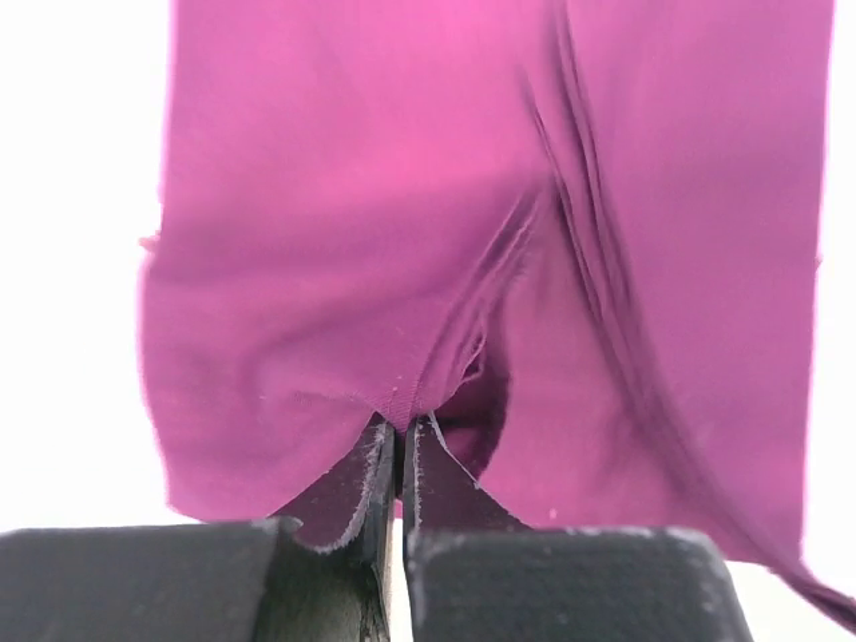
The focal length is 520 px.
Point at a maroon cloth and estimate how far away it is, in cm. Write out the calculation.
Location: (524, 220)
Edge pixels: (156, 256), (812, 288)
Size in the image = √((812 - 156)² + (288 - 256)²) = 657 px
Physical size ≈ 28.7 cm
Depth = focal length · physical size / size in the image = 520 · 28.7 / 657 = 22.7 cm
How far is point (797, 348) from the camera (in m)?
0.236
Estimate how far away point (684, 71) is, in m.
0.210
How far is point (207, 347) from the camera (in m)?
0.217
